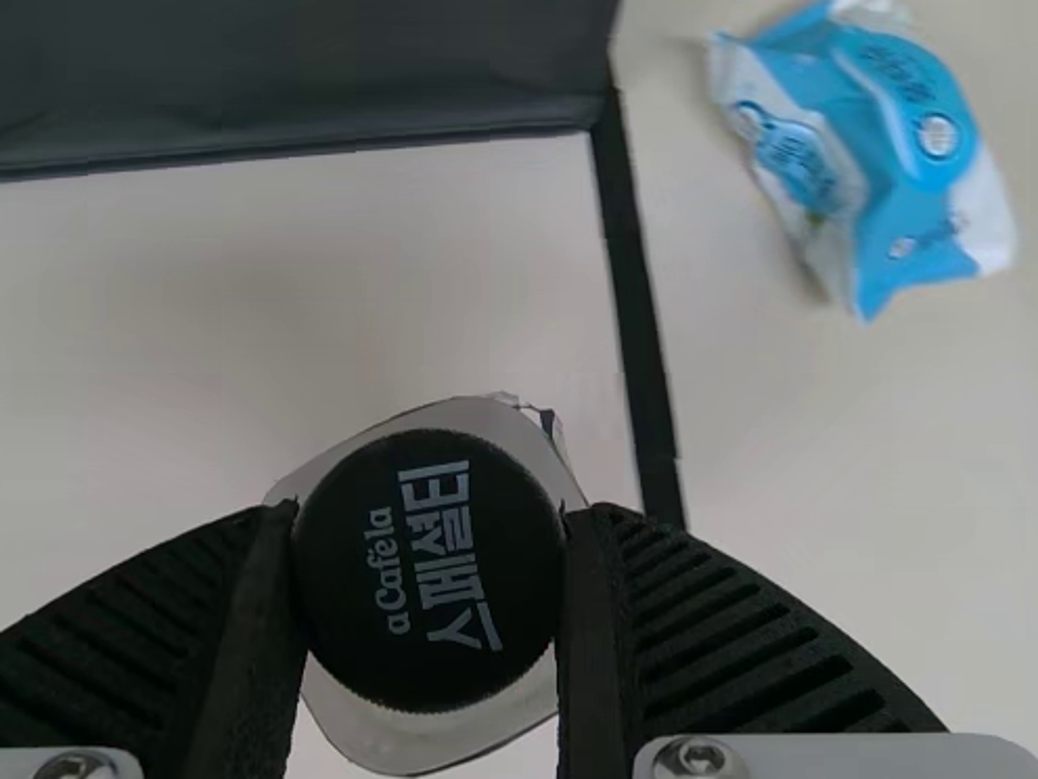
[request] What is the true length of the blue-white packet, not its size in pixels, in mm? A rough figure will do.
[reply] 133 millimetres
